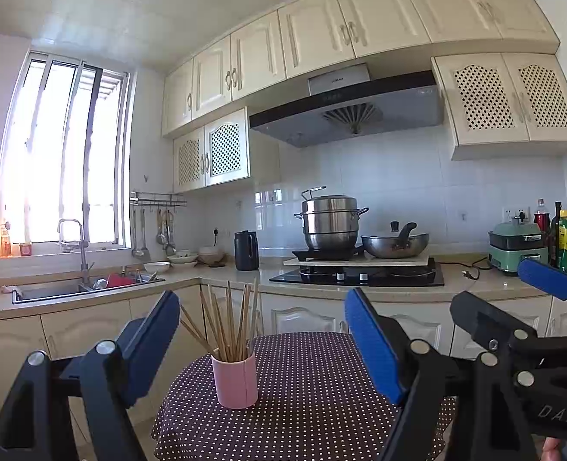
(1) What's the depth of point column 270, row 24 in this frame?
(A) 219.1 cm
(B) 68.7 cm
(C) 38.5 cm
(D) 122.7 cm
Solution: (D)
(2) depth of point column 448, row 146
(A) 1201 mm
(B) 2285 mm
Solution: (A)
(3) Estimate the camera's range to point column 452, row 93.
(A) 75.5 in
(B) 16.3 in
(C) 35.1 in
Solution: (C)
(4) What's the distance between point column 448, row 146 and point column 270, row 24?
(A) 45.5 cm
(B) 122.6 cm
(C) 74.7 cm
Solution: (B)
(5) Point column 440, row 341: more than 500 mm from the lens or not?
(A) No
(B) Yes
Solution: (B)
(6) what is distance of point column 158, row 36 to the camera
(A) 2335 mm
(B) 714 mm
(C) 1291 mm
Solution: (C)
